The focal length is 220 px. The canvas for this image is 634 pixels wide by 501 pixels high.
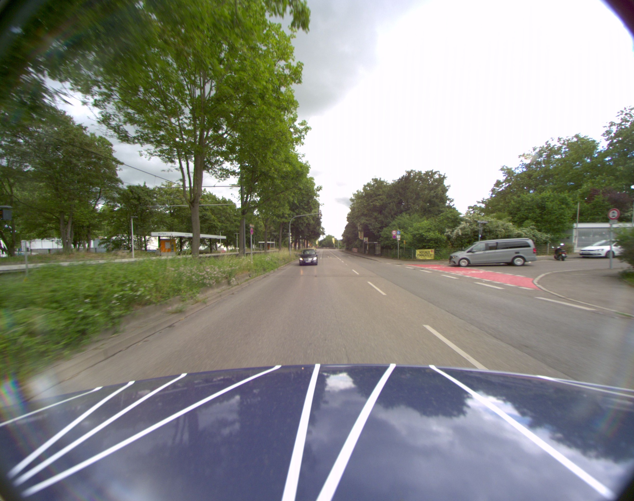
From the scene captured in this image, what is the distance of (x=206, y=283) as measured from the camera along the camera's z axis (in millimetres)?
7359

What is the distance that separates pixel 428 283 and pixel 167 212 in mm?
36717

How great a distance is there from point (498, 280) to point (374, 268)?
8578 millimetres

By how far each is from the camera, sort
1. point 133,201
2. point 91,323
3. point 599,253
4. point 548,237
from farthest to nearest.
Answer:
1. point 133,201
2. point 548,237
3. point 599,253
4. point 91,323

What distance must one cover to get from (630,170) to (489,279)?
37.4 metres

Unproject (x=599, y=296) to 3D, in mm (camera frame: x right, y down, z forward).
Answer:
(9846, 1508, 7784)

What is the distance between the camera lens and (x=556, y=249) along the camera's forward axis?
20780 mm

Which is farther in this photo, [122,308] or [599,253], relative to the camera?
[599,253]

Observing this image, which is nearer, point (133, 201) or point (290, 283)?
point (290, 283)

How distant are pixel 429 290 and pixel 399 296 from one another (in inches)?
87.8

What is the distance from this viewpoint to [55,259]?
1674cm

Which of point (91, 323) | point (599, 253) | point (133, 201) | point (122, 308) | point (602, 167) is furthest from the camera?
point (602, 167)

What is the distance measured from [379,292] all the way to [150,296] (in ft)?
23.8

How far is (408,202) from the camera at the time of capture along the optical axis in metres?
34.3

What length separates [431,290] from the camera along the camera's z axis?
30.0ft

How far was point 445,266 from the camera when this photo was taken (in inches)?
783

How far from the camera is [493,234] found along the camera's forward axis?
69.0 ft

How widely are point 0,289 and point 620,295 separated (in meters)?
16.3

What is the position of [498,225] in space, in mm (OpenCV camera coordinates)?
(16248, -2467, 20079)

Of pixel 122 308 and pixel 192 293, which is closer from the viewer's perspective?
pixel 122 308

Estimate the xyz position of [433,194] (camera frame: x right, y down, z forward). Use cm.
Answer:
(1803, -924, 3500)

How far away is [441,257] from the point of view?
22.7m

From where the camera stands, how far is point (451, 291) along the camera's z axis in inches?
355
